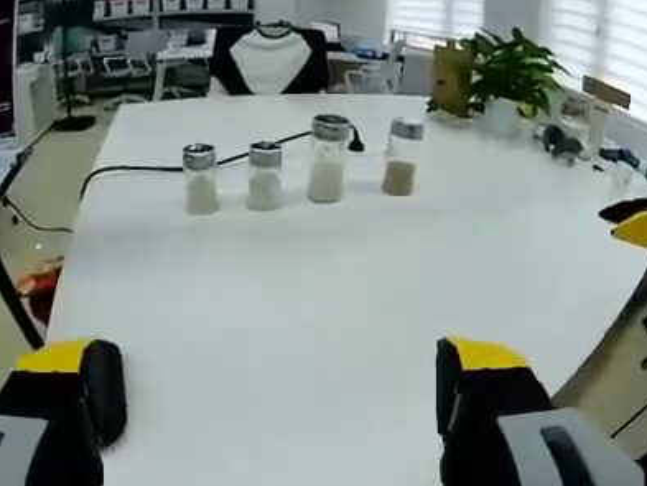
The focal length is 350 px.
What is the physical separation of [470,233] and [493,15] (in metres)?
2.93

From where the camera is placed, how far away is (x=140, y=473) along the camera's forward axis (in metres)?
0.18

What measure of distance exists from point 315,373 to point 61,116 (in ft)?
14.28

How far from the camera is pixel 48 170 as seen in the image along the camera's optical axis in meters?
2.03

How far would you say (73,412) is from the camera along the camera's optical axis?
0.205ft

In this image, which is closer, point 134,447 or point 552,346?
point 134,447

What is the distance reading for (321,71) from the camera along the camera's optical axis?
123.7cm

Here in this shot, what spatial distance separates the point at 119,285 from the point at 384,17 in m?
4.52

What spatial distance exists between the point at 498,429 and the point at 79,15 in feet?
13.01

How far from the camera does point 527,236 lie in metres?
0.51

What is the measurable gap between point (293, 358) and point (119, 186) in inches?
16.61

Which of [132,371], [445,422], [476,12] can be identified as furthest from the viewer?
[476,12]

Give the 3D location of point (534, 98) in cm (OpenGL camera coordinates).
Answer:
(70.3, 42.7, -90.0)

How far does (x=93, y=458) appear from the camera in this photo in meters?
0.06

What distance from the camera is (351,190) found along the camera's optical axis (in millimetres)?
576

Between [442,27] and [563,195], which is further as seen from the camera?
[442,27]

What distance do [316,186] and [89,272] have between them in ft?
1.12

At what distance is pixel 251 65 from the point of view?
119.0 cm

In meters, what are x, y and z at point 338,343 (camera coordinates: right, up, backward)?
(0.015, -0.093, -0.314)

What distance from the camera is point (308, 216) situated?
49.2 centimetres

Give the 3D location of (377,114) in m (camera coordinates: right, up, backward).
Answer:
(0.183, 0.405, -1.053)

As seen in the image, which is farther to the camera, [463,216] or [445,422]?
[463,216]

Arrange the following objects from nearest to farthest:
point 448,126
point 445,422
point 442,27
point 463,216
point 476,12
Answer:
point 445,422
point 463,216
point 448,126
point 476,12
point 442,27
